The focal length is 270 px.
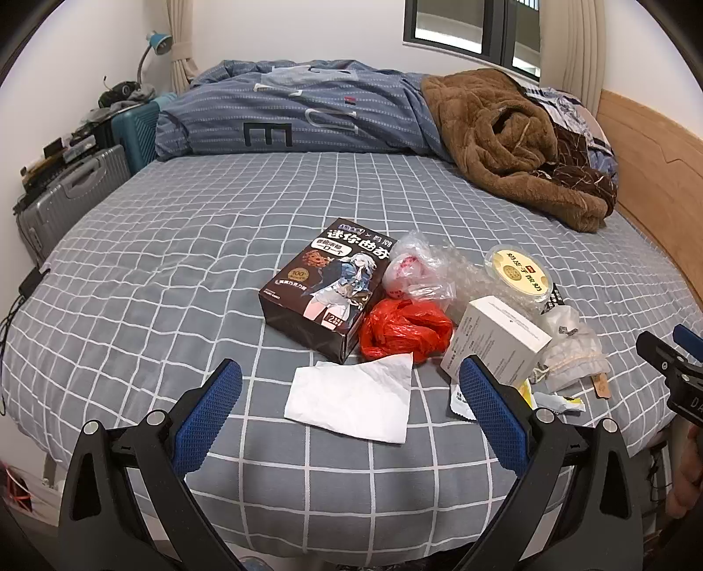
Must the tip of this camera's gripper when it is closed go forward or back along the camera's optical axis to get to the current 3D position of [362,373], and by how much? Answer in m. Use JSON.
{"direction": "forward", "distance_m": 0.095}

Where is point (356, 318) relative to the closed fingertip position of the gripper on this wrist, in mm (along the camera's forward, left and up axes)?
(96, -6, 9)

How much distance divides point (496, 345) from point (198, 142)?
971mm

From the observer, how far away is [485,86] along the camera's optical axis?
2.173 ft

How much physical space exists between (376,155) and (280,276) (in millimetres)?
651

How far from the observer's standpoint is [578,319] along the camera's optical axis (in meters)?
0.242

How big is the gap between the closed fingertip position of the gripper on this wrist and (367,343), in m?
0.103

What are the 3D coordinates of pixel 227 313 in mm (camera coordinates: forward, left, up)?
(269, 131, -27)

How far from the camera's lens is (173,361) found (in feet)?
0.704

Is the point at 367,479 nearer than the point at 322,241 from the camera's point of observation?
Yes

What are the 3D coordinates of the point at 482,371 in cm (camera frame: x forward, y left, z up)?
(9.4, -5.2, -3.3)

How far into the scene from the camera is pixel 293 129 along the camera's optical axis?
69.8 cm

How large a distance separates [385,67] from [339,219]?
102.8cm

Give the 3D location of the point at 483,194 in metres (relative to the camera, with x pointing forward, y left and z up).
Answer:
(0.608, -0.346, 0.242)

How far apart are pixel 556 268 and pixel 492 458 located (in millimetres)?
368

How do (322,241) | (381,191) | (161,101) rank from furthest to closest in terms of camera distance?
(161,101) → (381,191) → (322,241)

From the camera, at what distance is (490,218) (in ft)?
1.611

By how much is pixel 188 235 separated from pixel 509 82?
1156 mm

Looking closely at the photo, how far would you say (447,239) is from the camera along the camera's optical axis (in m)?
0.407

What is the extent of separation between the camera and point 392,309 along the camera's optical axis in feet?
0.766

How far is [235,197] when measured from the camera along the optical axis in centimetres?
49.7

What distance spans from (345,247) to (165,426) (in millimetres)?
248

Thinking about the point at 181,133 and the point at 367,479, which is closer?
the point at 367,479

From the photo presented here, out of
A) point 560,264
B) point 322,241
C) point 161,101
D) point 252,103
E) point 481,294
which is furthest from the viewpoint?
point 161,101

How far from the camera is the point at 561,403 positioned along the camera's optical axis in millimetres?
183

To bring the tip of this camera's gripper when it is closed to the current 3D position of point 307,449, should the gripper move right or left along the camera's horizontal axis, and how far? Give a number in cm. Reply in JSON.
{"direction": "left", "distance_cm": 3.1}

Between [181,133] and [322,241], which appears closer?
[322,241]
